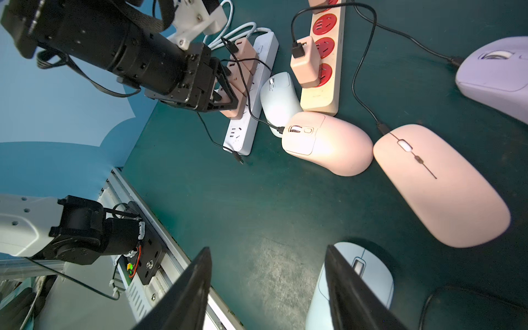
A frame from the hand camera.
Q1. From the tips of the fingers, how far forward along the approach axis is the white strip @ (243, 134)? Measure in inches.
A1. 9.1 inches

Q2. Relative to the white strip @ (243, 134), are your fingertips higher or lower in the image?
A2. Lower

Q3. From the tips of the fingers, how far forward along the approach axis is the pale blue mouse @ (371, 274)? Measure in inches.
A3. 1.7 inches

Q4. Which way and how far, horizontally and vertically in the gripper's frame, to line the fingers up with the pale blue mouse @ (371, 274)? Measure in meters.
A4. 0.097 meters right, then 0.075 meters down

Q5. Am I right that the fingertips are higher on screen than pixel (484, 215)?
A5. No

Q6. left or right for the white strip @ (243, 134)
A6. Left

